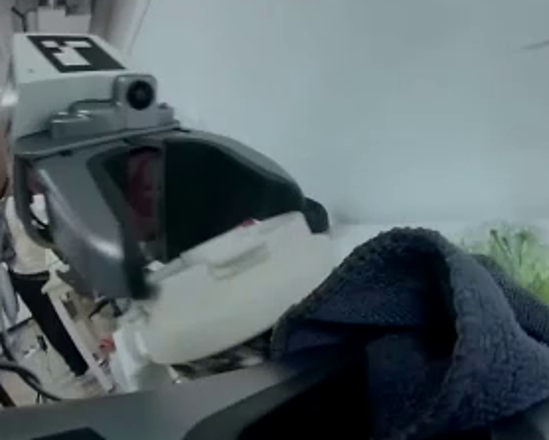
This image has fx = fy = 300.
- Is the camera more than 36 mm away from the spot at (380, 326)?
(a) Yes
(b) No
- a
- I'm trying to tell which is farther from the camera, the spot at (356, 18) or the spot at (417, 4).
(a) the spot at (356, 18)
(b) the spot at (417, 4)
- a
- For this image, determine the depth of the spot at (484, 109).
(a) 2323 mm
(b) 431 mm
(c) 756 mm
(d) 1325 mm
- b
